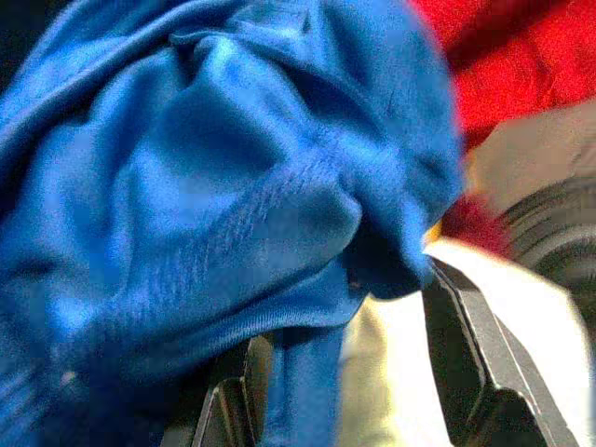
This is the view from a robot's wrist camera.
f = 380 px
Query: How big is the depth gap between pixel (72, 38) and pixel (53, 319), in millimeters?
Result: 25
Query: How far away from the viewer does pixel (265, 73) sit, in millimeters?
Result: 78
Query: Report the depth value at pixel (212, 169). Give it in millimeters.
Result: 73
Query: what depth is pixel (115, 251) at
Give it in millimeters.
Result: 71
Query: How far into the scene is pixel (245, 164), counting from the camera, in millimeters?
Result: 70
Query: How far is pixel (82, 201) from where the picture was taken, in millimeters?
Result: 75
Query: What distance is there between pixel (72, 38) and pixel (115, 251), in millimeters?
Result: 56
